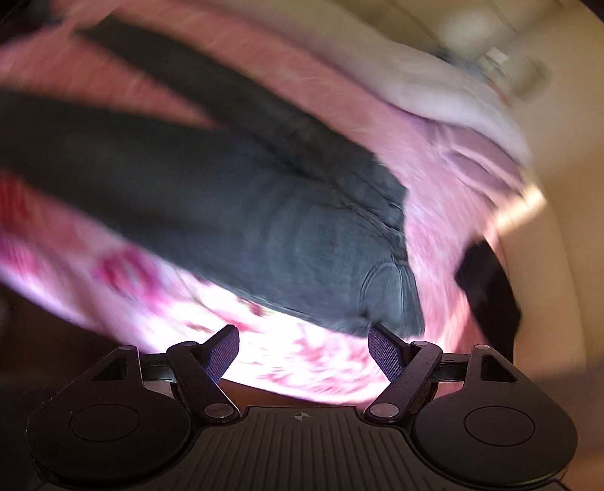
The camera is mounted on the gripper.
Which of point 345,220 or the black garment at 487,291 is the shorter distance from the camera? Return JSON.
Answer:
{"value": "point 345,220"}
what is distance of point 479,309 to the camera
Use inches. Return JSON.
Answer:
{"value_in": 24.4}
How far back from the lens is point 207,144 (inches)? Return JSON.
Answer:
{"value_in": 15.0}
